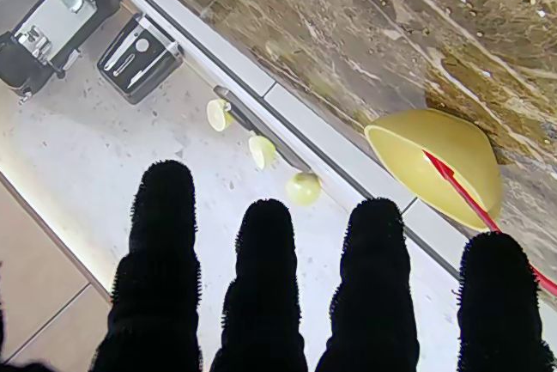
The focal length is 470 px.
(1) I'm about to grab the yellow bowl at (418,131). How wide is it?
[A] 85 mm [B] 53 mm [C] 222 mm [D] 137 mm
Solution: A
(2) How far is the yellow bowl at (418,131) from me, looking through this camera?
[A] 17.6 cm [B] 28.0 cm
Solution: B
